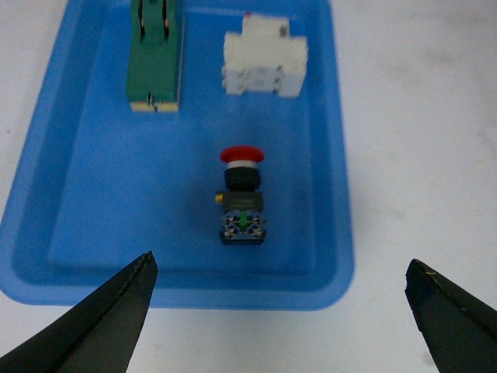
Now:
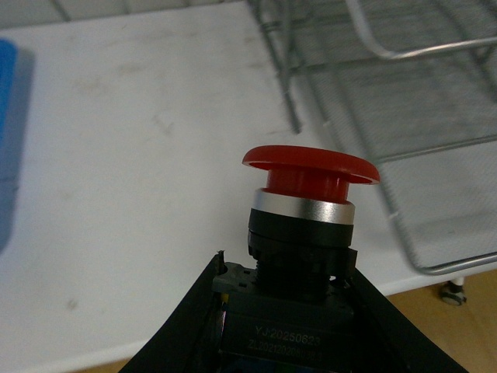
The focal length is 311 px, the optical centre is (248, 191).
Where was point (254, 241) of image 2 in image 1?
on the gripper
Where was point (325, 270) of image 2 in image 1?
on the gripper
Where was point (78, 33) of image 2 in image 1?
out of view
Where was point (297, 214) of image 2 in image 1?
moved
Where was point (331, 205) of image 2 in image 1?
moved
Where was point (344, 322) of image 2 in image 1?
on the gripper
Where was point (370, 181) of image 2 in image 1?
on the gripper
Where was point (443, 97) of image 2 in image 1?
out of view
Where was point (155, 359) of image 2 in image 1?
on the gripper
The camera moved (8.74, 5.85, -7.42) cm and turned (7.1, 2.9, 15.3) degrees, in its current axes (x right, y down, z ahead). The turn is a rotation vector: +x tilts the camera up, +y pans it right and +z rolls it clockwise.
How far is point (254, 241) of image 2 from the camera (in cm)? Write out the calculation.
In image 1: it moves with the camera, so can't triangulate
Depth by eye ≈ 8.4 cm
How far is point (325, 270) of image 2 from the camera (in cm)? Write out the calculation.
In image 1: it moves with the camera, so can't triangulate
Depth by eye ≈ 7.8 cm
